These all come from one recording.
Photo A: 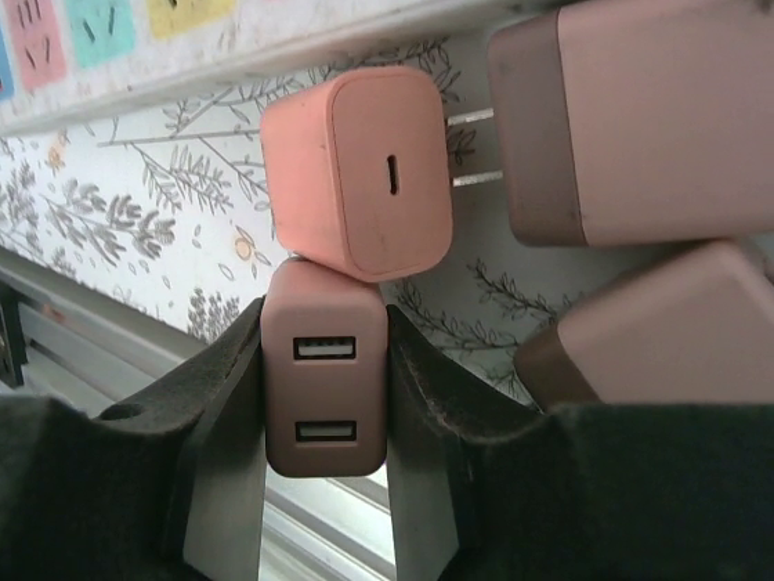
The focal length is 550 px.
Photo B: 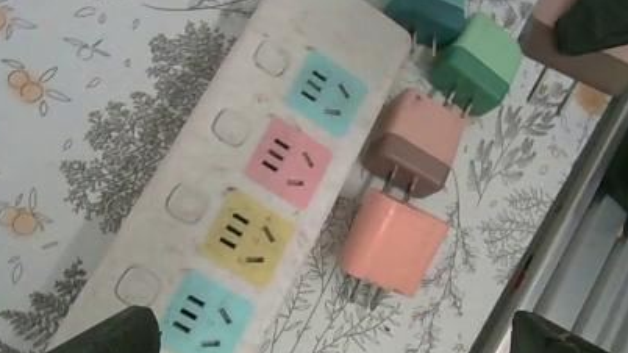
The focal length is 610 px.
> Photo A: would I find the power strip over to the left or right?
left
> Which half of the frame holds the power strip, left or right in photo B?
left
